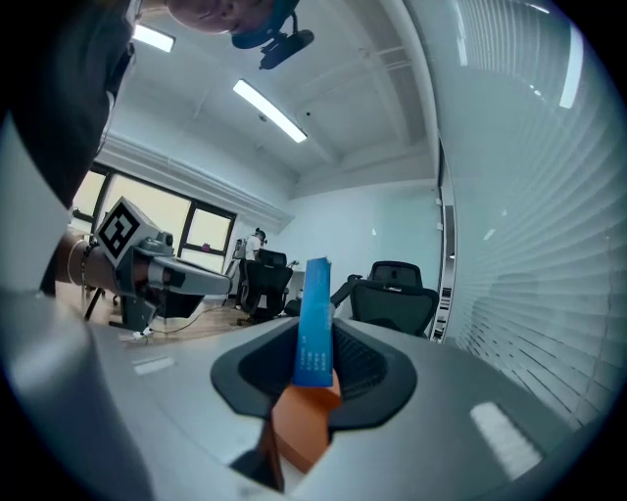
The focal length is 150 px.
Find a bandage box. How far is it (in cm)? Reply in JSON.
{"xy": [315, 323], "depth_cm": 9.4}
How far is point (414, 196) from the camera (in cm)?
183.2
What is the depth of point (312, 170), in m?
3.514
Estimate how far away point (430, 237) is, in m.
1.599
